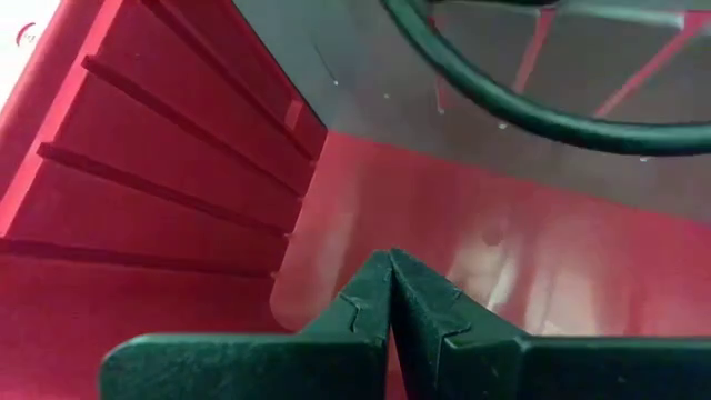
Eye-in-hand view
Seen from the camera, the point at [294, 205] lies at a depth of 11 inches.
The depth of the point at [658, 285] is 9 inches.
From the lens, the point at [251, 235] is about 9 inches away.
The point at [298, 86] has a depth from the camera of 9 inches.
